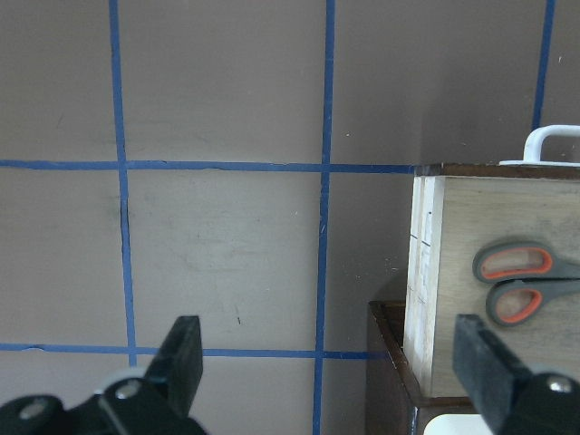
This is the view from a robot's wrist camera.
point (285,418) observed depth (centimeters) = 54.9
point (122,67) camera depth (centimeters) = 47.6
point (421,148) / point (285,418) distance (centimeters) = 38.1
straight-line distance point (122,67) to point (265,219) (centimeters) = 23.5
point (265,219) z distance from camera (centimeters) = 50.4
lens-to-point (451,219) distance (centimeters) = 34.5
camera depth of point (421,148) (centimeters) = 48.9
